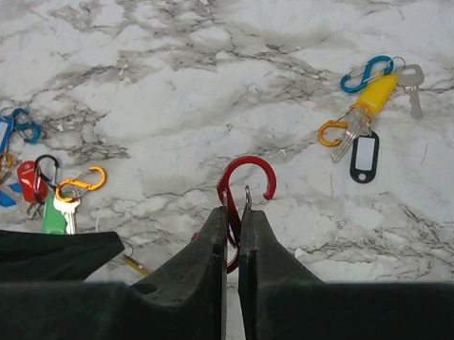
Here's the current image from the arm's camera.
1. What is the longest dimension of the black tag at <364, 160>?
43 mm
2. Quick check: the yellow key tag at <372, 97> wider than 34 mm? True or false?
false
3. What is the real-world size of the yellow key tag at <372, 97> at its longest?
38 mm
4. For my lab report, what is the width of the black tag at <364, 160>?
21 mm
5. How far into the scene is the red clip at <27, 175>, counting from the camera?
379 mm
